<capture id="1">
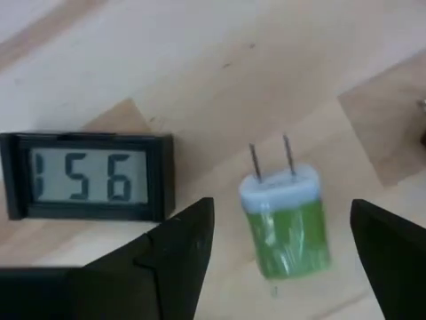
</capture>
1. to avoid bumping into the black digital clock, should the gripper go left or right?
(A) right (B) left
(A)
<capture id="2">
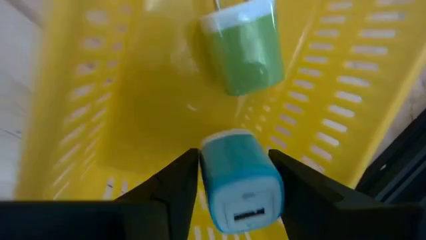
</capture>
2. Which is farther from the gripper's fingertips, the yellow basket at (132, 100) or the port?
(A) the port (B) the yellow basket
(B)
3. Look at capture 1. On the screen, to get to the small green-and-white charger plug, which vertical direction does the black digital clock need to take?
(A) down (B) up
(A)
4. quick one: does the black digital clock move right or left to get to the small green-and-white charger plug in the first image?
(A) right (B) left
(A)
